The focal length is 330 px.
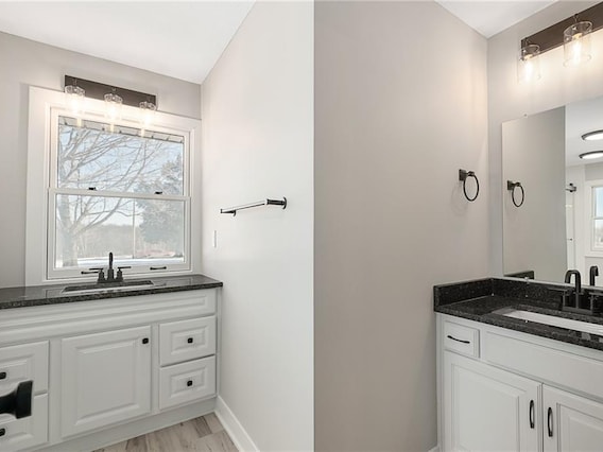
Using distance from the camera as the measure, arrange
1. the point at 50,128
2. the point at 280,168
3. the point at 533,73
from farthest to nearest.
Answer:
the point at 50,128
the point at 533,73
the point at 280,168

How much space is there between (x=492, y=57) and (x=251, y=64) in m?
1.59

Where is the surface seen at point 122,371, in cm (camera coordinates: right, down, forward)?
(-111, 91, 208)

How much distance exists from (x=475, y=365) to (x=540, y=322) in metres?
0.44

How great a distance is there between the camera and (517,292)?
194 cm

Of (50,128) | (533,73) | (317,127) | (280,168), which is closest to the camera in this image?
(317,127)

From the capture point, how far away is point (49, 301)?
1872 mm

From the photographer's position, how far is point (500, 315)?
1548 mm

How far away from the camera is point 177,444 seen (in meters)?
2.07

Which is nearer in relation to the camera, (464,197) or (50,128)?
(464,197)

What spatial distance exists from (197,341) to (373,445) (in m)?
1.37

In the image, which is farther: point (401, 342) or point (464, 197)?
point (464, 197)

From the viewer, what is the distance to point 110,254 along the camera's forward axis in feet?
7.94

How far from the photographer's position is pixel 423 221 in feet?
5.66

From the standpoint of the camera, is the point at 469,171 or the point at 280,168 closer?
the point at 280,168

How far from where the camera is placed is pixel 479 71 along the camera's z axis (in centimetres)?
208

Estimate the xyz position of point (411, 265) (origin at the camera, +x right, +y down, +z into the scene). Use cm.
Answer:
(57, 21, 166)

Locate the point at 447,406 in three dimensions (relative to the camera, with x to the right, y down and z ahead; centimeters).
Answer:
(79, 97, 171)

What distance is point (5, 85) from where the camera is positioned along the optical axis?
2204 mm

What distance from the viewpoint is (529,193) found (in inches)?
77.5

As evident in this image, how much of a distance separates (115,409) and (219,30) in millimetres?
2473

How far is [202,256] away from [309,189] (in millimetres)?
1791

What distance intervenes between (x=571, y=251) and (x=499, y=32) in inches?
57.6
